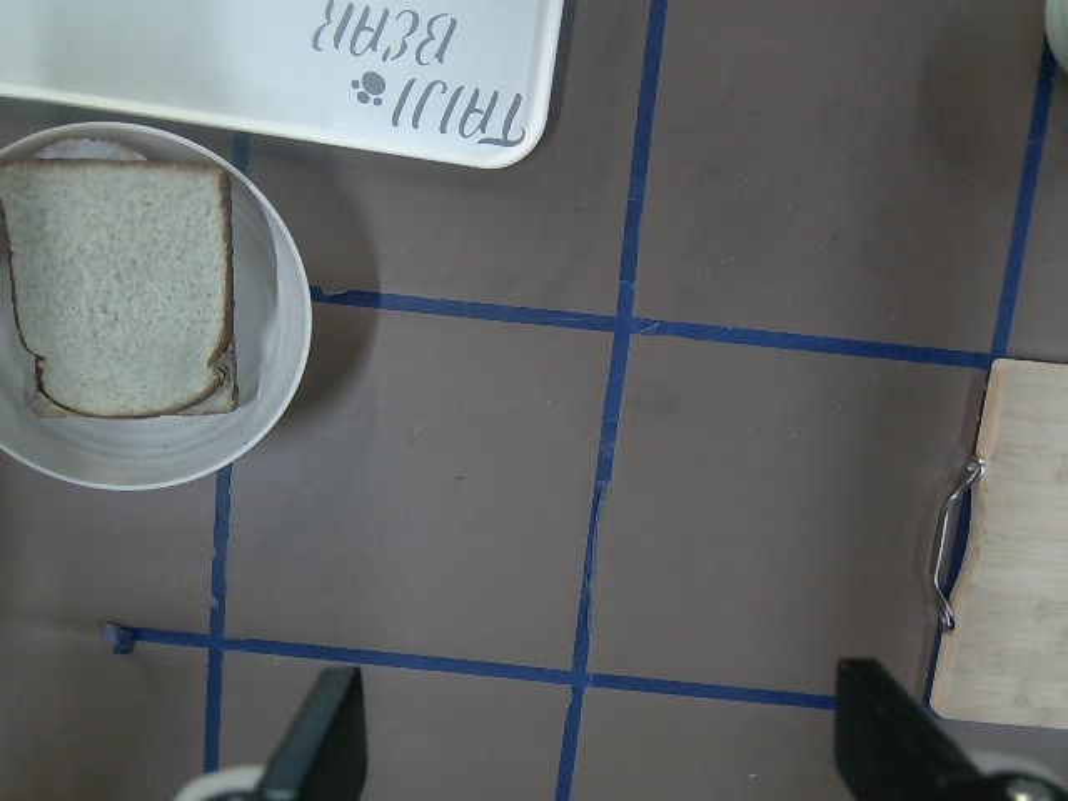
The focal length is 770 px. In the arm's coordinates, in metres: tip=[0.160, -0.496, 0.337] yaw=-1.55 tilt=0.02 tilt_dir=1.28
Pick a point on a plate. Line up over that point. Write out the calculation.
Plate: at (161, 451)
Going straight down, the gripper lands at: (566, 444)
Offset right in the image ≈ -0.255 m
Offset up in the image ≈ 0.001 m
Image right, in the arm's axes = (cos(yaw), sin(yaw)) = (cos(-1.55), sin(-1.55)) = (0.021, -1.000)
Image up, in the arm's axes = (-sin(yaw), cos(yaw)) = (1.000, 0.021)
Move = offset right × image right + offset up × image up = -0.255 × (0.021, -1.000) + 0.001 × (1.000, 0.021) = (-0.004, 0.255) m
Goal = tip + move = (0.160, -0.496) + (-0.004, 0.255) = (0.156, -0.241) m
Length of the move = √((-0.004)² + 0.255²) = 0.255 m
Already lined up (within 0.02 m)? 0.255 ≥ 0.02, so no
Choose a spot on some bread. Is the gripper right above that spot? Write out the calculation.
Bread: at (120, 249)
Going straight down, the gripper lands at: (566, 444)
Offset right in the image ≈ -0.248 m
Offset up in the image ≈ 0.122 m
Image right, in the arm's axes = (cos(yaw), sin(yaw)) = (cos(-1.55), sin(-1.55)) = (0.021, -1.000)
Image up, in the arm's axes = (-sin(yaw), cos(yaw)) = (1.000, 0.021)
Move = offset right × image right + offset up × image up = -0.248 × (0.021, -1.000) + 0.122 × (1.000, 0.021) = (0.117, 0.251) m
Goal = tip + move = (0.160, -0.496) + (0.117, 0.251) = (0.277, -0.245) m
Length of the move = √(0.117² + 0.251²) = 0.277 m
Lined up (within 0.02 m)? 0.277 ≥ 0.02, so no
